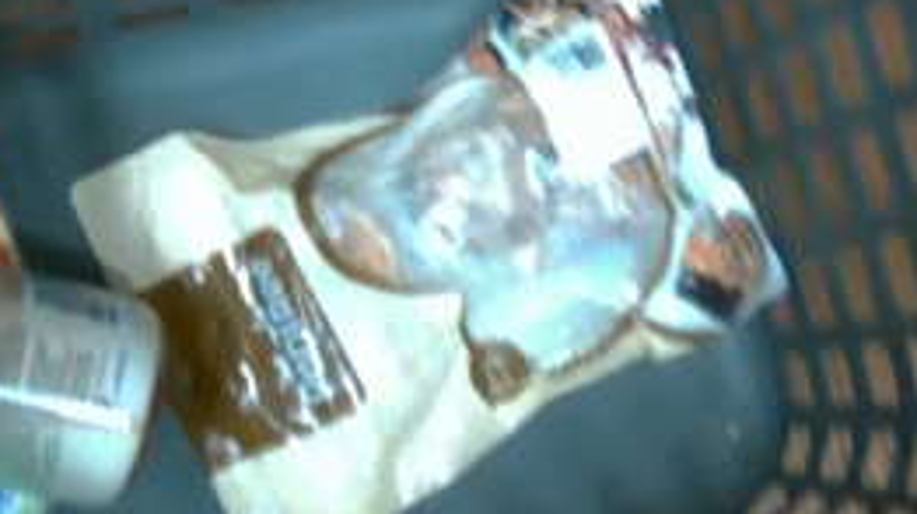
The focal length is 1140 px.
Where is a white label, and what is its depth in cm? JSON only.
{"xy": [575, 71], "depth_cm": 41.7}
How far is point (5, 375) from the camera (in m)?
0.320
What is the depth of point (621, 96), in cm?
42.0
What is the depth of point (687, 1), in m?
0.431
